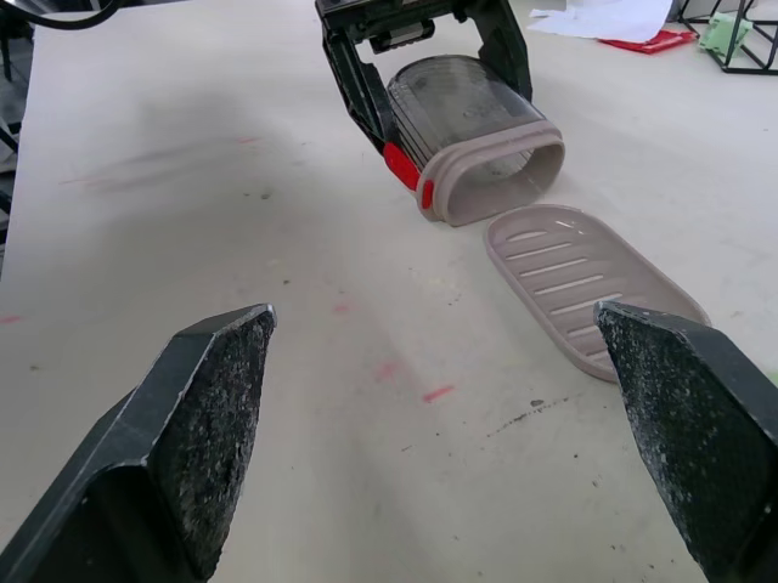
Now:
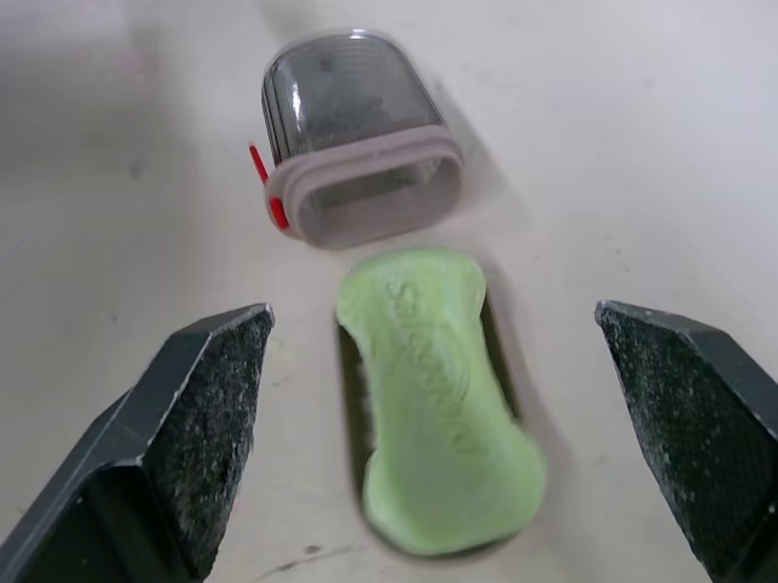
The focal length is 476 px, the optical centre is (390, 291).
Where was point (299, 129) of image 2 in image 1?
[427, 131]
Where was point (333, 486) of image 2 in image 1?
[534, 359]
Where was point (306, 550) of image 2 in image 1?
[532, 404]
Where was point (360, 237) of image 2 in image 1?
[477, 213]
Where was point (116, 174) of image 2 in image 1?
[255, 198]
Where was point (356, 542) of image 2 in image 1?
[574, 392]
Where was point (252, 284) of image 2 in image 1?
[399, 250]
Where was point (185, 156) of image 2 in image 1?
[309, 184]
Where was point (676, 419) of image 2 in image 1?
on the gripper
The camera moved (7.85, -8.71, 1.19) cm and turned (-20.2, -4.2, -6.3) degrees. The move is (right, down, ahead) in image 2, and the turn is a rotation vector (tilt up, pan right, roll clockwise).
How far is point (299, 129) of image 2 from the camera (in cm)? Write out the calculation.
Same point in image 1: (427, 131)
Lens distortion: small
With the camera's turn undone = (427, 131) rotated by (20.2, 4.2, 6.3) degrees = (507, -85)
Shift in y = -85 - 129 = -214 px
Pixels from centre = -85 - 291 = -376 px
Depth = (focal length * move down - pixels from centre * move ahead) / shift = (476 * (-8.71) - (-376) * 1.19) / (-214) = (-4145.96 - (-447.44)) / (-214) = -3698.52 / (-214) = 17.3 cm
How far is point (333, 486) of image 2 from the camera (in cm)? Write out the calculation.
Same point in image 1: (534, 359)
Lens distortion: small
With the camera's turn undone = (534, 359) rotated by (20.2, 4.2, 6.3) degrees = (575, 207)
Shift in y = 207 - 486 = -279 px
Pixels from centre = 207 - 291 = -84 px
Depth = (focal length * move down - pixels from centre * move ahead) / shift = (476 * (-8.71) - (-84) * 1.19) / (-279) = (-4145.96 - (-99.96)) / (-279) = -4046 / (-279) = 14.5 cm
